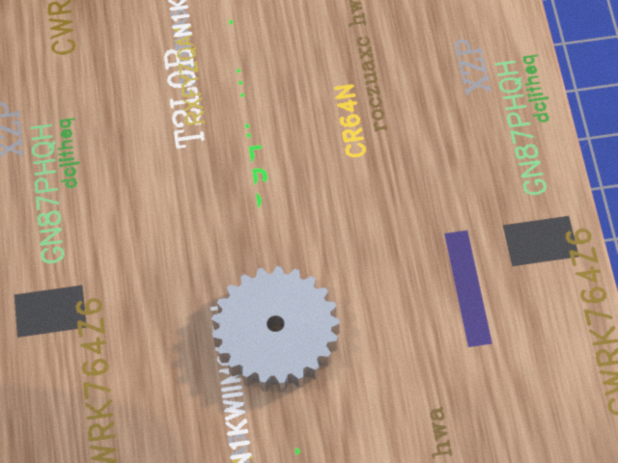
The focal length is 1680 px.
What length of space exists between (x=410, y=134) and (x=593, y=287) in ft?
0.35

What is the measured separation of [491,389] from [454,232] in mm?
73

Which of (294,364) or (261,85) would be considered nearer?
(294,364)

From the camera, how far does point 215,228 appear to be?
0.73 metres

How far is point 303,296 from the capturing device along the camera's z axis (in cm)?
70.0

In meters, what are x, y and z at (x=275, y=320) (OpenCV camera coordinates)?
(-0.014, 0.037, 0.701)

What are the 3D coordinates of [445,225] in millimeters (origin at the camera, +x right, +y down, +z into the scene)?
(59, -3, 726)

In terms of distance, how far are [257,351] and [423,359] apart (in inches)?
2.73

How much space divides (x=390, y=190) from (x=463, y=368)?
89 mm

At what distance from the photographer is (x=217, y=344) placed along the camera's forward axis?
2.292 feet

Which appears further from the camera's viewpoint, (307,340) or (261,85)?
(261,85)

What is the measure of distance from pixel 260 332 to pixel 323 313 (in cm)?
2.7

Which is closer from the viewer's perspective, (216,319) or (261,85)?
(216,319)

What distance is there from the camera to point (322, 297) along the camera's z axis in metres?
0.70

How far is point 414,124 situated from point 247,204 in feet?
0.28

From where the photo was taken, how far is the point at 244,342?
691mm

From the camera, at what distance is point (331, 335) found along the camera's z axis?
0.69 meters

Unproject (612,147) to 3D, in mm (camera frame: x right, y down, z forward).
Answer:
(314, -87, 1735)

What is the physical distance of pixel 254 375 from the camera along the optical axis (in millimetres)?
688

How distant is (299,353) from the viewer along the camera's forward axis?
688 millimetres

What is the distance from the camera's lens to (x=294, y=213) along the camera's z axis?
73.0 centimetres
